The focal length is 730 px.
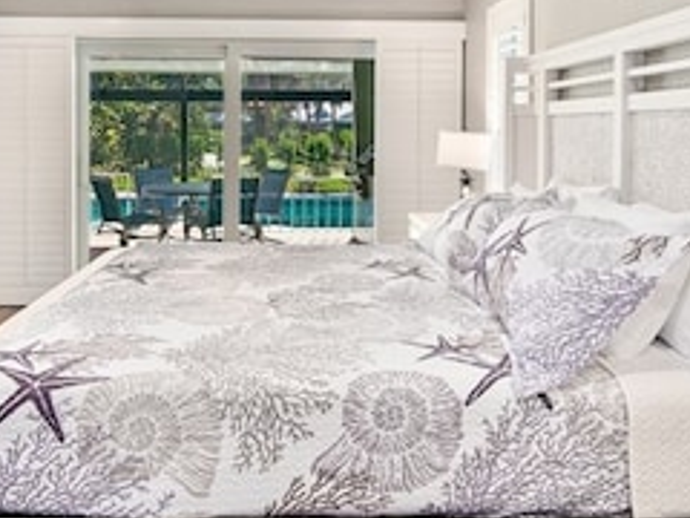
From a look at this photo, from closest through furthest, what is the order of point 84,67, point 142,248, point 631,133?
point 631,133 < point 142,248 < point 84,67

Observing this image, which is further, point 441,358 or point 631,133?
point 631,133

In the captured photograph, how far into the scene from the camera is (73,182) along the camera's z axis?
17.1 ft

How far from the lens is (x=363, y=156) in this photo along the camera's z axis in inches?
222

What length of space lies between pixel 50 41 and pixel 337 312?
3799 millimetres

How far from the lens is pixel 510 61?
384cm

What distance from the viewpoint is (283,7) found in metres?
5.28

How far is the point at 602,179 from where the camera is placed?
307cm

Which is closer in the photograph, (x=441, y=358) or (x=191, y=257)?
(x=441, y=358)

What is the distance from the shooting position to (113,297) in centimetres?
248

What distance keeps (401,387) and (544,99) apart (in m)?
2.25

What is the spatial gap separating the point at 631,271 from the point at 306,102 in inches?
157

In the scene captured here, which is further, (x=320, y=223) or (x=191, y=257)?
(x=320, y=223)

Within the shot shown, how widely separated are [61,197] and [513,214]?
366cm

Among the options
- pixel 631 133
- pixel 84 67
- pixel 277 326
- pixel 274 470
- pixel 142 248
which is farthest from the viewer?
pixel 84 67

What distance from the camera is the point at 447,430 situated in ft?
5.82

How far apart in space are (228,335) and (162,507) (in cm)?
51

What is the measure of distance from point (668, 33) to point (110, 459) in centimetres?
207

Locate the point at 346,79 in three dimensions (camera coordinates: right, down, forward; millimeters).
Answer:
(-4, -1403, 5511)

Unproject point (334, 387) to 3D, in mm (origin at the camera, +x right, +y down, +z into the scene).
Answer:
(-32, 280, 1782)

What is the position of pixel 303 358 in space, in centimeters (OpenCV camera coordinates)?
(-12, 24, 194)

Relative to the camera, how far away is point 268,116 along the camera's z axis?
18.1ft

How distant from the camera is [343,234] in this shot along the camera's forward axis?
588 cm
